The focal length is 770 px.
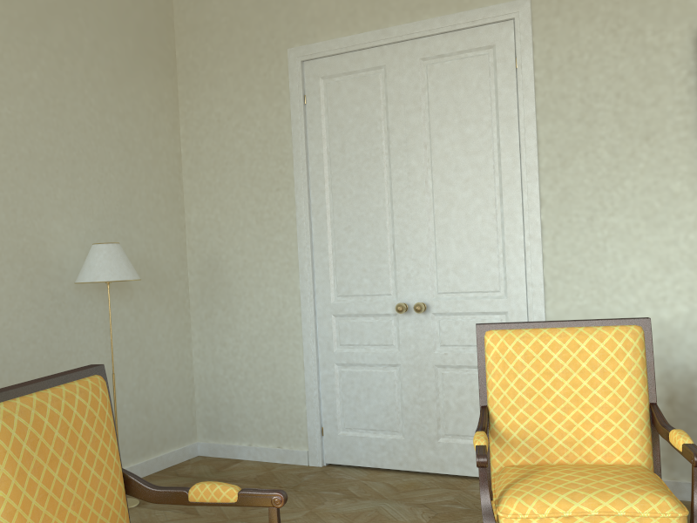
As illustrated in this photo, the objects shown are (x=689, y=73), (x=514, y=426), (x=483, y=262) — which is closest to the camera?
(x=514, y=426)

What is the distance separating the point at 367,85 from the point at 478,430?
108 inches

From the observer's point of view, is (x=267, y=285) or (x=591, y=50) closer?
(x=591, y=50)

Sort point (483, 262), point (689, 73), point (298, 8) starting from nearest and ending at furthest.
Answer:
point (689, 73) → point (483, 262) → point (298, 8)

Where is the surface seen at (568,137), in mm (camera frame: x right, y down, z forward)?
(1238, -698, 4425)

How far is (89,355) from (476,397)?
7.89 feet

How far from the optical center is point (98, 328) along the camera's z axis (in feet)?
15.9

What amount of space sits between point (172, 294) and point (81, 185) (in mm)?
1094

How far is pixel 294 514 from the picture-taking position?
4.19m

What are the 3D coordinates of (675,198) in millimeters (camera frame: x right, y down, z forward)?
(1735, -334, 4185)

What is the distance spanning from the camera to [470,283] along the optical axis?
15.5 ft

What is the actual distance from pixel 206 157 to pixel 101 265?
4.86 ft

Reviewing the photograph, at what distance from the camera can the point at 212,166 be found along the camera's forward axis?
5.54 m

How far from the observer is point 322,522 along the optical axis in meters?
4.05

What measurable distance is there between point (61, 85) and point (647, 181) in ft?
11.3

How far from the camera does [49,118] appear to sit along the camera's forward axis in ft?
15.0

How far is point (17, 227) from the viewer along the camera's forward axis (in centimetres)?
432

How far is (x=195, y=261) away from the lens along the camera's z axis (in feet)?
18.5

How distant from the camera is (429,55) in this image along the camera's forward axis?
4796 mm

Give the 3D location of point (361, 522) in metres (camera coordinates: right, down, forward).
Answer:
(0.07, 1.37, 4.02)

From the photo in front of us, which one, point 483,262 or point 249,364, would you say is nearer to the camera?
point 483,262

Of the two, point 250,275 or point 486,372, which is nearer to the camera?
point 486,372

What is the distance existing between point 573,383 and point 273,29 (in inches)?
133
